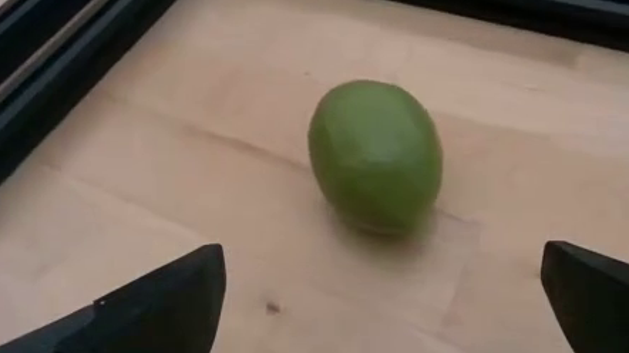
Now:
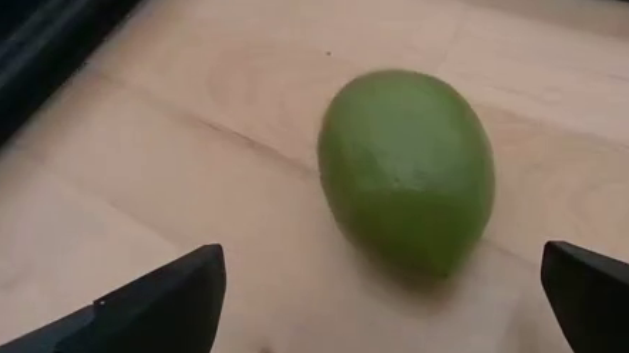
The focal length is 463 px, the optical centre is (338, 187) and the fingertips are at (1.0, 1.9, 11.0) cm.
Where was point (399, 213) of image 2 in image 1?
[374, 179]
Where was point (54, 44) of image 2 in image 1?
[70, 67]
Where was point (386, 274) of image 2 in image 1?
[363, 233]
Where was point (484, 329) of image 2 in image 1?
[443, 276]
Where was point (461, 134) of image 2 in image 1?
[417, 123]
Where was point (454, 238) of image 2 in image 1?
[415, 198]
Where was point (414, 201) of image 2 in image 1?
[384, 170]
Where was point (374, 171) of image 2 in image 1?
[354, 149]
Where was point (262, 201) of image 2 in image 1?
[258, 190]
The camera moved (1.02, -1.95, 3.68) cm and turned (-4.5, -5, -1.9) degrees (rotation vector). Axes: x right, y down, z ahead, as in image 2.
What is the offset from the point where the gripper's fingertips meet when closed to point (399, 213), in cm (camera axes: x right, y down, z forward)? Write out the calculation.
Same point in image 1: (374, 179)
Lens distortion: small
Without the rotation = (374, 179) rotated by (4.5, 5, 1.9) degrees = (416, 144)
Parallax in y = 144 - 213 = -69 px
Pixels from centre = 144 - 187 = -43 px
Depth = (focal length * move down - pixels from centre * move ahead) / parallax = (463 * (-1.95) - (-43) * 3.68) / (-69) = (-902.85 - (-158.24)) / (-69) = -744.61 / (-69) = 10.8 cm
Right of the camera = (x - centre x) * depth / focal length = (399 - 338) * 10.8 / 463 = 1.4 cm
Down from the camera = (y - centre y) * depth / focal length = (213 - 187) * 10.8 / 463 = 0.6 cm
Offset = (right, down, depth) - fingertips = (1.4, 0.6, 10.8) - (1.0, 1.9, 11.0) = (0.4, -1.3, -0.2) cm
If I closed now, would that point be between the fingertips? maybe
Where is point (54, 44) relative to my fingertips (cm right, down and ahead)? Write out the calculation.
Same point in image 1: (70, 67)
Lens distortion: small
Without the rotation = (70, 67) rotated by (4.5, 5, 1.9) degrees = (120, 26)
Parallax in x = 120 - 54 = 66 px
Pixels from centre = 120 - 338 = -218 px
Depth = (focal length * move right - pixels from centre * move ahead) / parallax = (463 * 1.02 - (-218) * 3.68) / 66 = (472.26 - (-802.24)) / 66 = 1274.5 / 66 = 19.3 cm
Right of the camera = (x - centre x) * depth / focal length = (54 - 338) * 19.3 / 463 = -11.8 cm
Down from the camera = (y - centre y) * depth / focal length = (44 - 187) * 19.3 / 463 = -6.0 cm
Offset = (right, down, depth) - fingertips = (-11.8, -6.0, 19.3) - (1.0, 1.9, 11.0) = (-12.8, -7.9, 8.3) cm
If I closed now, would that point be between the fingertips? no
